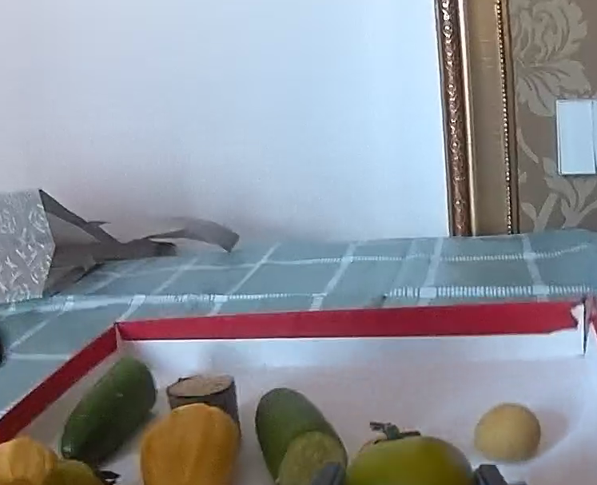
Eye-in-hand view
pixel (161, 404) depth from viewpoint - 35.4 cm
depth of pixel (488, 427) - 24.5 cm
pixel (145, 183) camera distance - 91.6 cm
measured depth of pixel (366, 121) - 80.5 cm
